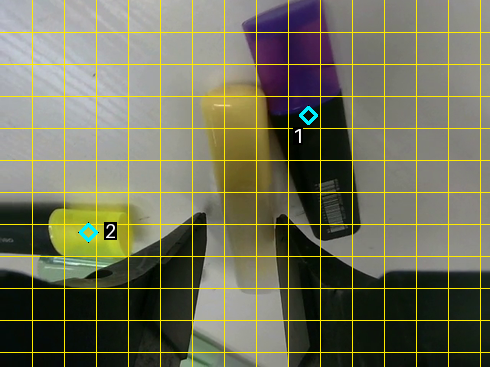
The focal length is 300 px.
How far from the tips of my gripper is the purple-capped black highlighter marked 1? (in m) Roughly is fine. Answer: around 0.06 m
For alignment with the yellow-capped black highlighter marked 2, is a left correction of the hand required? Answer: yes
